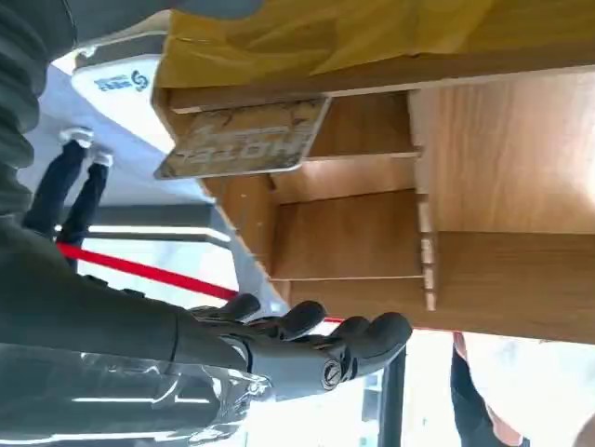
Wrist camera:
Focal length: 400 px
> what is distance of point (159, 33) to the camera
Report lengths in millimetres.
194 millimetres
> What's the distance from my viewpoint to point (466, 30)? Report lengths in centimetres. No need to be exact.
12 centimetres
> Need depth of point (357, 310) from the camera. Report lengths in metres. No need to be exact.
0.25 metres
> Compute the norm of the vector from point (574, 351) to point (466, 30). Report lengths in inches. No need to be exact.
31 inches
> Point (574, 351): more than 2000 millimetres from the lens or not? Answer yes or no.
no
